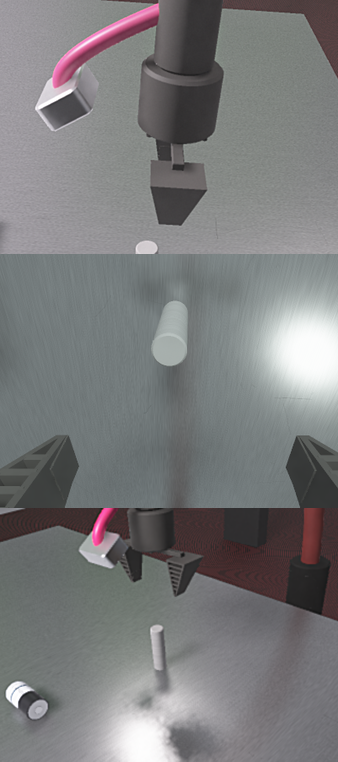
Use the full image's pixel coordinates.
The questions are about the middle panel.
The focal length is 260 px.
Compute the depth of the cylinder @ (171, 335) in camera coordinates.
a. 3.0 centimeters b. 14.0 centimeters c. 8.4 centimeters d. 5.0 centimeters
b.
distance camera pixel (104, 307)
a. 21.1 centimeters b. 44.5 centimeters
a.
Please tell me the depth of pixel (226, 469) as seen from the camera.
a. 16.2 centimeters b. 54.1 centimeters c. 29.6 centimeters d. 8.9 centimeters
c.
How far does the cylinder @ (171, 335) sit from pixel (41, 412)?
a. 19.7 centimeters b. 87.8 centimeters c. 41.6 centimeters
a.
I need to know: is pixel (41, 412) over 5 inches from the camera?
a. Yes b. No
a.
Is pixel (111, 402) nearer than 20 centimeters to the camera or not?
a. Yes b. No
b.
